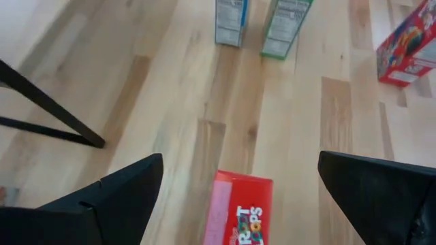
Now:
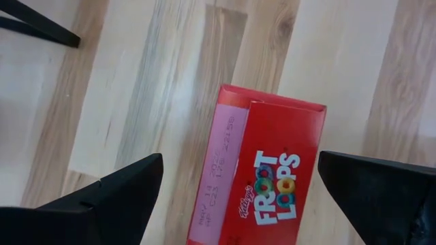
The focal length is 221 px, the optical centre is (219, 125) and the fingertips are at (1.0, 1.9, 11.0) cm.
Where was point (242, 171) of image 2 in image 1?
[230, 219]
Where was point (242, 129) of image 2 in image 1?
[229, 194]
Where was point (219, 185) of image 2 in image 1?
[217, 229]
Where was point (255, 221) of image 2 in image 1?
out of view
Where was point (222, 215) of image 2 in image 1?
out of view
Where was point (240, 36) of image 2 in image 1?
[221, 139]
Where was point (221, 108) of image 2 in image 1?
[217, 183]
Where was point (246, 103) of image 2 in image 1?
[230, 179]
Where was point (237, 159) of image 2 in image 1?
[227, 212]
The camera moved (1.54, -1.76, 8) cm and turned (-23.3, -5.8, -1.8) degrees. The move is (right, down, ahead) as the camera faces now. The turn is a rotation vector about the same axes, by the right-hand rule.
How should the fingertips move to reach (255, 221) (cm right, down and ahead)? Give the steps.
In image 1: out of view, so can't triangulate
Depth by eye ≈ 11.0 cm
Right of the camera = (x - centre x) * depth / focal length = (255 - 219) * 11.0 / 221 = 1.8 cm
Down from the camera = (y - centre y) * depth / focal length = (221 - 125) * 11.0 / 221 = 4.8 cm
From the fingertips = (right, down, depth) - fingertips = (1.8, 4.8, 11.0) - (1.0, 1.9, 11.0) = (0.8, 2.9, 0.0) cm
If I closed now, would that point be between the fingertips? no
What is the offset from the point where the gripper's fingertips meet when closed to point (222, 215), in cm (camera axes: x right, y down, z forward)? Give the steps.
In image 1: out of view, so can't triangulate
Depth by eye ≈ 10.9 cm
Right of the camera = (x - centre x) * depth / focal length = (222 - 219) * 10.9 / 221 = 0.1 cm
Down from the camera = (y - centre y) * depth / focal length = (215 - 125) * 10.9 / 221 = 4.4 cm
From the fingertips = (right, down, depth) - fingertips = (0.1, 4.4, 10.9) - (1.0, 1.9, 11.0) = (-0.9, 2.5, -0.1) cm
If I closed now, would that point be between the fingertips? no
